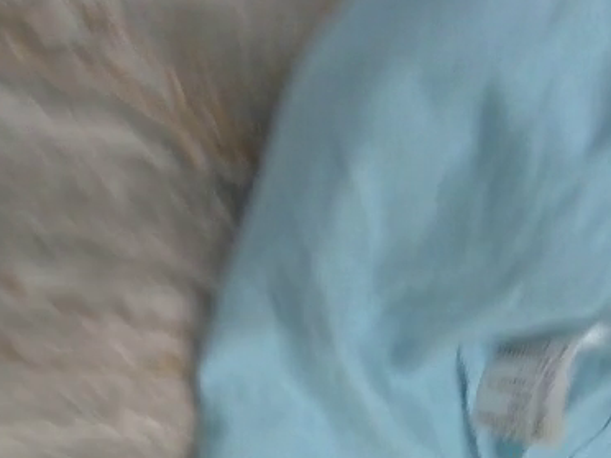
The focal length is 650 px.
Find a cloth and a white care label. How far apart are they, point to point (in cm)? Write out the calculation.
Cloth: pixel (514, 153), depth ≈ 15.0 cm
White care label: pixel (523, 391), depth ≈ 18.8 cm
Offset in the image plane ≈ 6.6 cm
Depth offset = 18.8 - 15.0 = 3.8 cm
Straight-line distance = sqrt(offset in the image plane^2 + depth offset^2) = sqrt(6.6^2 + 3.8^2) = 7.6 cm
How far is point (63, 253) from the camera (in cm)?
19.4
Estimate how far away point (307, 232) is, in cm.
17.5
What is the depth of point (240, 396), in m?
0.190
